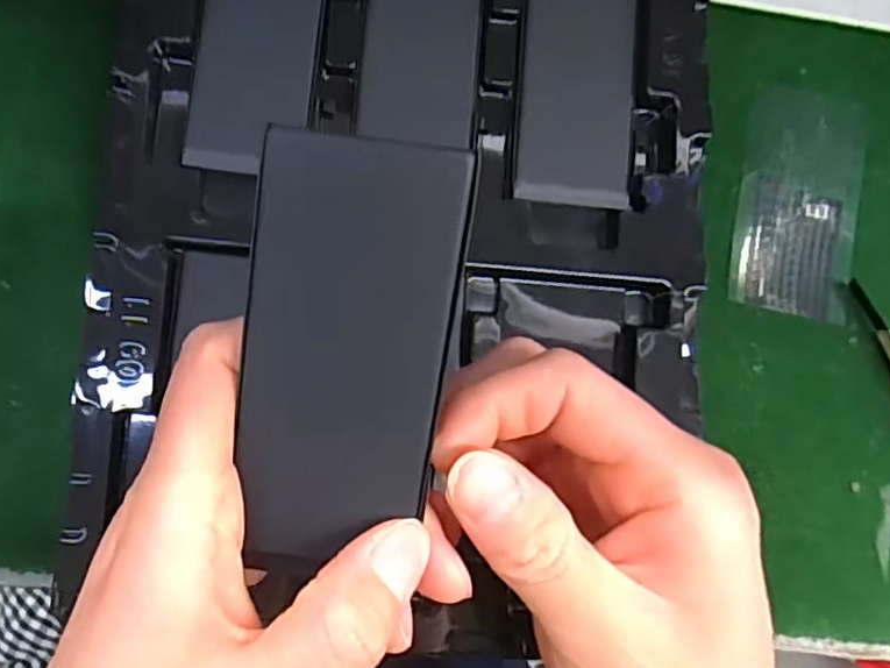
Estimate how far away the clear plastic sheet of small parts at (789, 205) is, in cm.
33.5
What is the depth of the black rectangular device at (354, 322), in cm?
15.2
